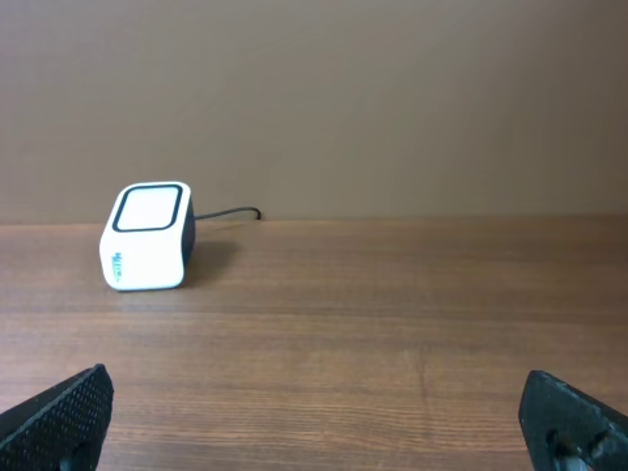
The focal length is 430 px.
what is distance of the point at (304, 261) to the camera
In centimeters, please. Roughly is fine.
53 cm

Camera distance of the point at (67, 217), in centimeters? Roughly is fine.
66 cm

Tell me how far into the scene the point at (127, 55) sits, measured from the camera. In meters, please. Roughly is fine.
0.55 m

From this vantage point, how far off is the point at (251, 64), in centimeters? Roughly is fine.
54 cm

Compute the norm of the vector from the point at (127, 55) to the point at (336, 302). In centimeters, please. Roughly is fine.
42 cm

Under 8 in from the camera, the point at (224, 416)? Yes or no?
no

